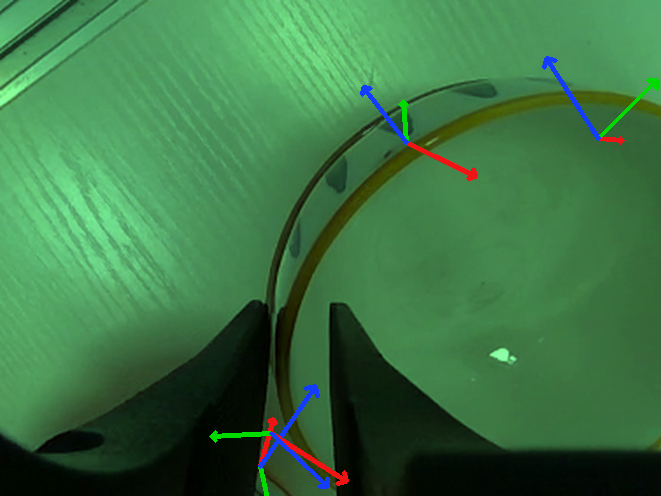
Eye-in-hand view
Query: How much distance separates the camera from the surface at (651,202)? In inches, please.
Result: 6.6 inches.
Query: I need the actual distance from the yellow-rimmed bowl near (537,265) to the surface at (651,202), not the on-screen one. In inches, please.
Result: 1.3 inches.
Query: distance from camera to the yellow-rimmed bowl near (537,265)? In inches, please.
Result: 7.3 inches.
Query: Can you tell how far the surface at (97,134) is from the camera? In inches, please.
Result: 8.6 inches.
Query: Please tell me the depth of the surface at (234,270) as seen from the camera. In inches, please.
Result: 9.1 inches.
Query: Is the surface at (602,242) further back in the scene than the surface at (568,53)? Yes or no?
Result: No.
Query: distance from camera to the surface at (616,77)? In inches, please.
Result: 9.1 inches.
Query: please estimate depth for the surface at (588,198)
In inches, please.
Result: 6.8 inches.
